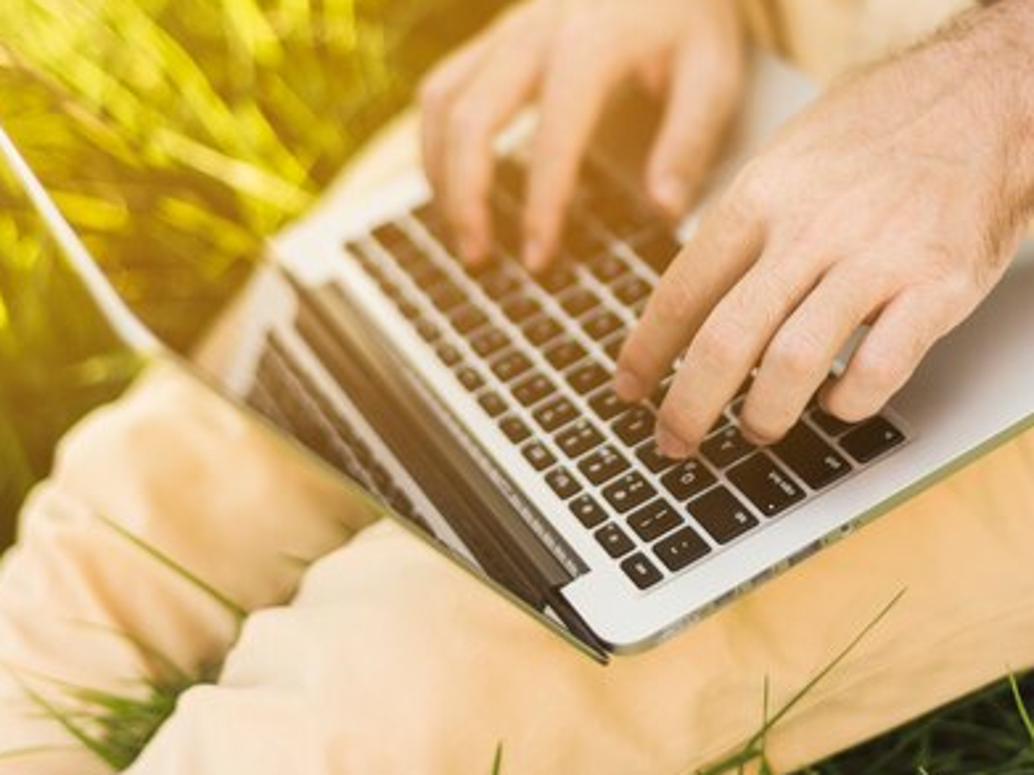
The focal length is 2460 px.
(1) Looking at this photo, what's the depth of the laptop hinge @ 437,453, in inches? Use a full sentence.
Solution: The laptop hinge @ 437,453 appears at a camera distance of 34.4 in.
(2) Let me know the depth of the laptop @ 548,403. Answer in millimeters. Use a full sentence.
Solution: Looking through the camera, the laptop @ 548,403 is about 871 mm away.
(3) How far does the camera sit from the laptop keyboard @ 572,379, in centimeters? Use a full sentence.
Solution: From the lens, the laptop keyboard @ 572,379 is about 87.9 cm away.
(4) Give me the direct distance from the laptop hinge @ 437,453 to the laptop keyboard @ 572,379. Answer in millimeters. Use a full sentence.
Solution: A string stretched from the laptop hinge @ 437,453 to the laptop keyboard @ 572,379 would measure 55 mm.
